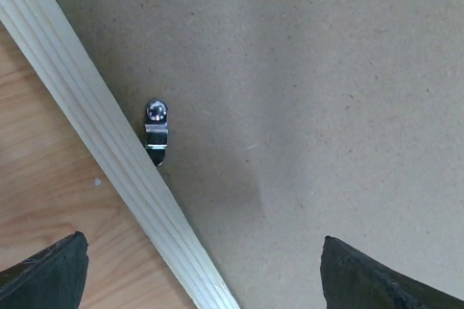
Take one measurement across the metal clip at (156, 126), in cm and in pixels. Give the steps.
True size ≈ 2.3 cm
Opposite edges: (155, 165), (157, 100)
Size in the image = √((157 - 155)² + (165 - 100)²) = 65 px
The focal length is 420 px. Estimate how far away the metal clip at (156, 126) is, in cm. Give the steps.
Distance from the camera = focal length · true size / size in the image = 420 · 2.3 / 65 = 14.9 cm
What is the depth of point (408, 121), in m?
0.18
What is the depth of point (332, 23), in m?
0.15
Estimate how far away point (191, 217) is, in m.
0.16
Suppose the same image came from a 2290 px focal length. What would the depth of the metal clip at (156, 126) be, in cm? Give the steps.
Distance from the camera = focal length · true size / size in the image = 2290 · 2.3 / 65 = 81.0 cm
